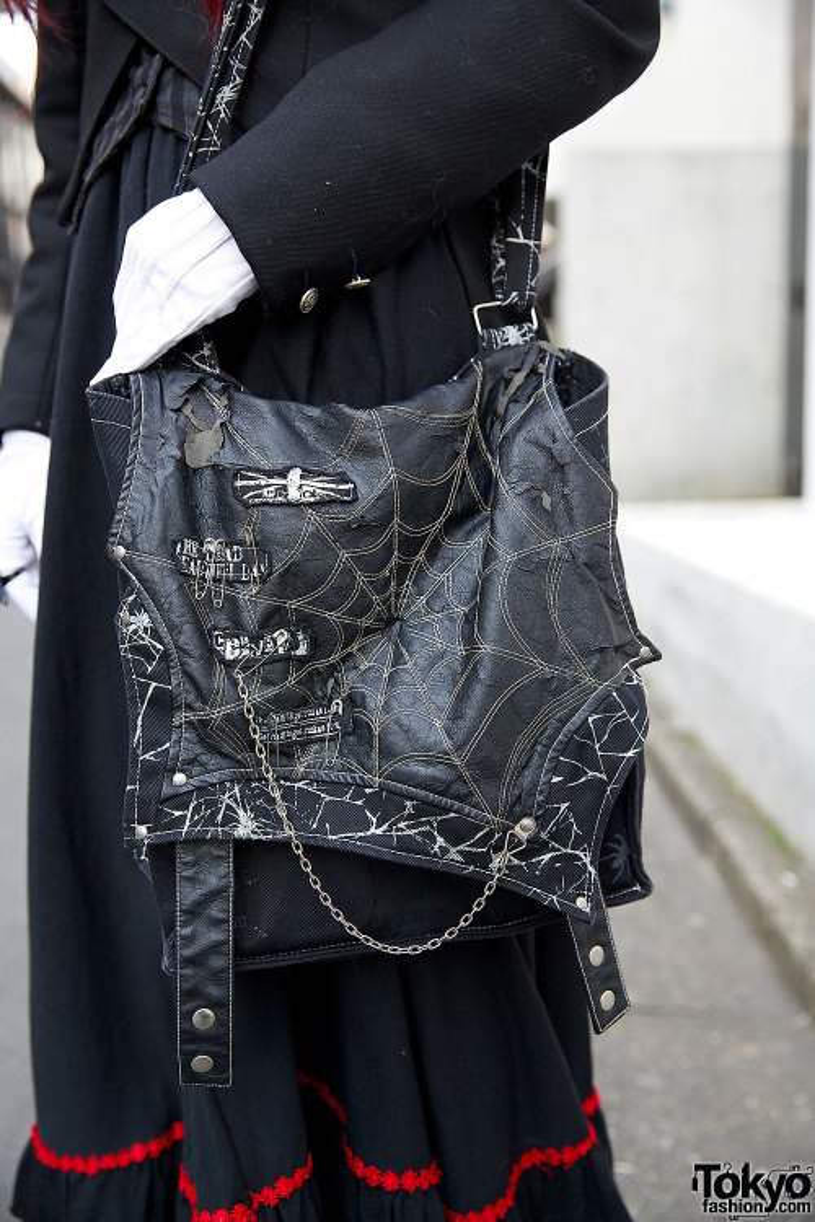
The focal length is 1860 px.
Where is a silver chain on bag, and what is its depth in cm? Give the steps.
Position in the image: (317, 882)
Edge pixels: (235, 676), (470, 924)
Span in pixels = sqrt((470 - 235)**2 + (924 - 676)**2) = 342 px
Real span ~ 21.4 cm
Depth = focal length * real span / span in pixels = 1860 * 21.4 / 342 = 116.4 cm
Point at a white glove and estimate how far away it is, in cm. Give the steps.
Position in the image: (173, 281)
Edge pixels: (92, 383), (214, 209)
Span in pixels = sqrt((214 - 92)**2 + (383 - 209)**2) = 213 px
Real span ~ 13.4 cm
Depth = focal length * real span / span in pixels = 1860 * 13.4 / 213 = 117.0 cm
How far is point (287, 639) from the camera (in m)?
1.166
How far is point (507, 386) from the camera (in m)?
1.218
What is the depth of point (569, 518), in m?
1.196
